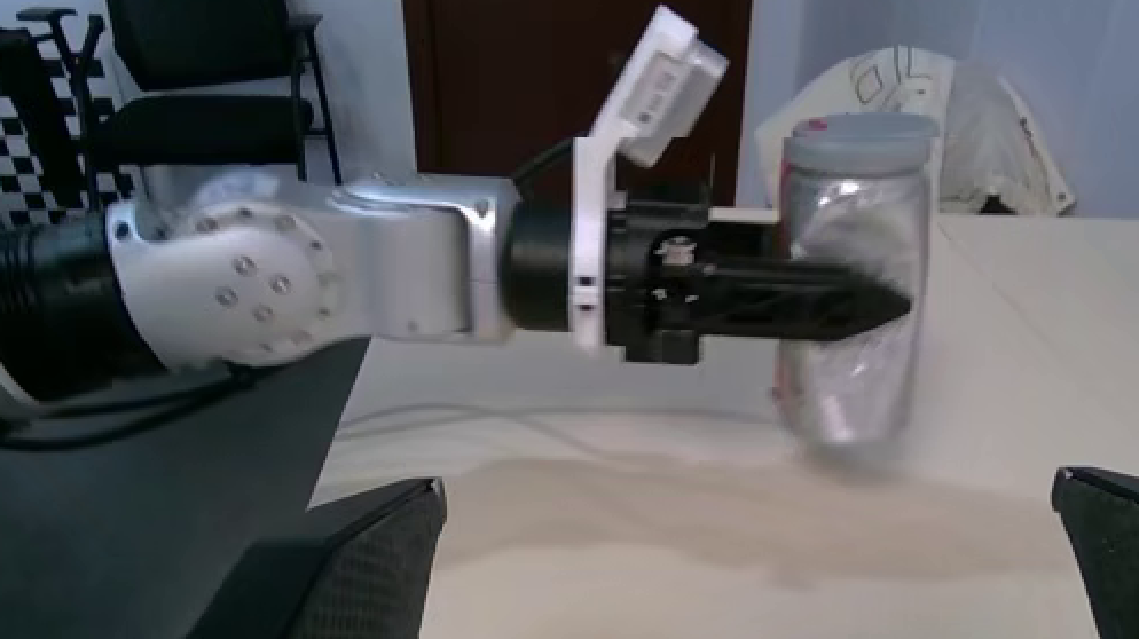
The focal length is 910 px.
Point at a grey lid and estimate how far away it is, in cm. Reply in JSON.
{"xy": [878, 143], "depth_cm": 30.4}
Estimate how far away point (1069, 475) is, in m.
0.102
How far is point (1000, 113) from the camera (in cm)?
129.1
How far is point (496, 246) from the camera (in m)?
0.301
